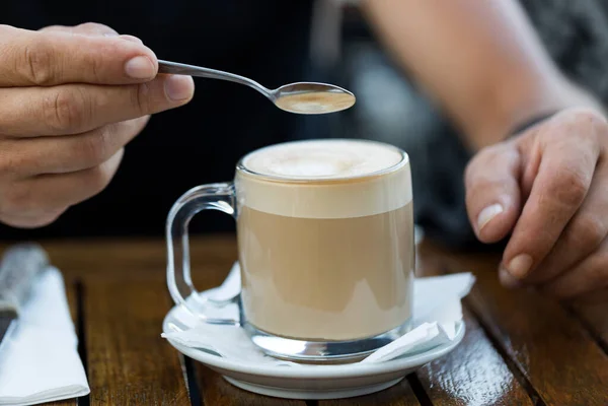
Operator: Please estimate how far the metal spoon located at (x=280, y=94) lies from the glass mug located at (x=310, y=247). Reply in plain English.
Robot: Roughly 7.8 cm.
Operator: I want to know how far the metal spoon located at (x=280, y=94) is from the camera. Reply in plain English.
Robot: Estimated at 56.3 cm.
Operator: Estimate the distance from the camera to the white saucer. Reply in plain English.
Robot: It's about 51.6 cm away.
